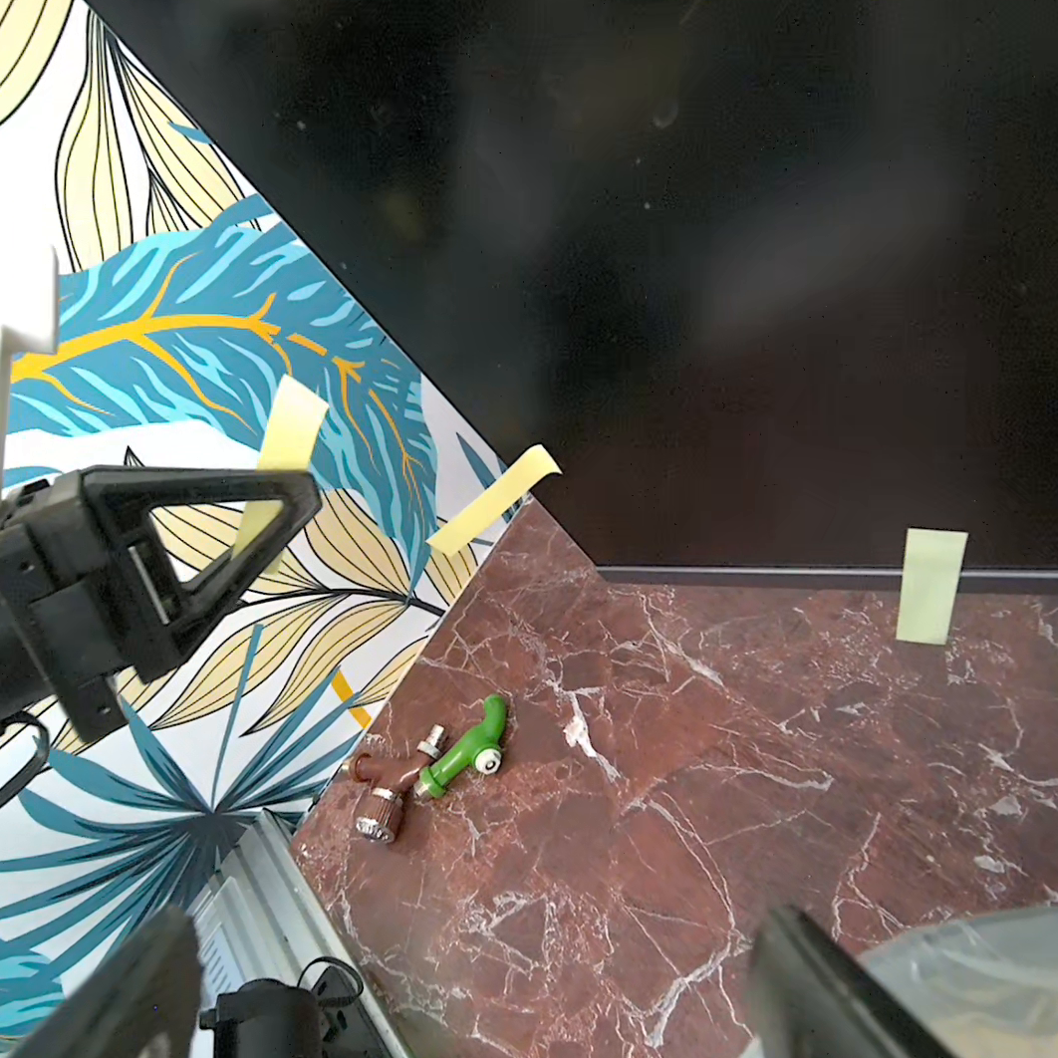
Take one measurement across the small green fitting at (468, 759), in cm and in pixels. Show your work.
Actual size ~ 9.4 cm
Edge pixels: (434, 798), (506, 717)
Apparent size = sqrt((506 - 434)**2 + (798 - 717)**2) = 108 px
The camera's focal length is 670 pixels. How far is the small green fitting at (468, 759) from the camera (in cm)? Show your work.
Depth = focal length * actual size / apparent size = 670 * 9.4 / 108 = 58.3 cm
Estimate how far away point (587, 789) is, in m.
0.525
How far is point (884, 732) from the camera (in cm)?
42.6
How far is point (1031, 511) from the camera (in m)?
0.233
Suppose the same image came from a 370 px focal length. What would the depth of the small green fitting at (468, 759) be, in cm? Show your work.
Depth = focal length * actual size / apparent size = 370 * 9.4 / 108 = 32.2 cm
